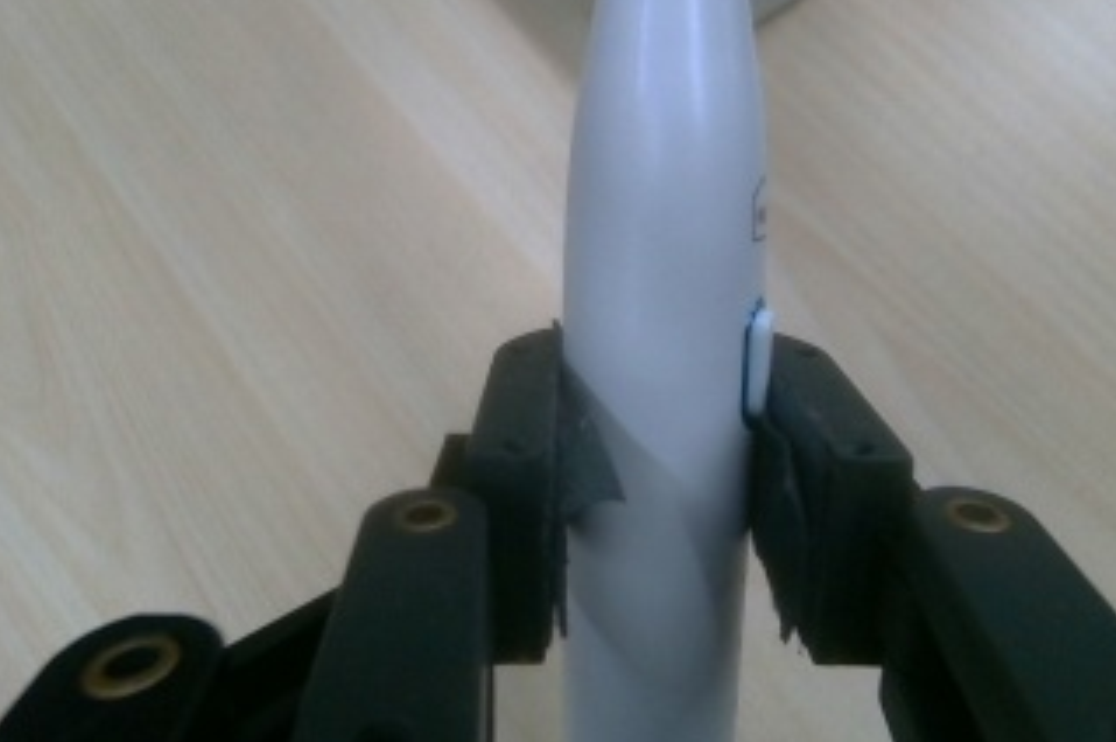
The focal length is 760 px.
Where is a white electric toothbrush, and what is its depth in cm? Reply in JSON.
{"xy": [662, 236], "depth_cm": 8.2}
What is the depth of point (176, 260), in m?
0.22
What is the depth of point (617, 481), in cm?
8.5
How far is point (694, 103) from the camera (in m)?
0.08
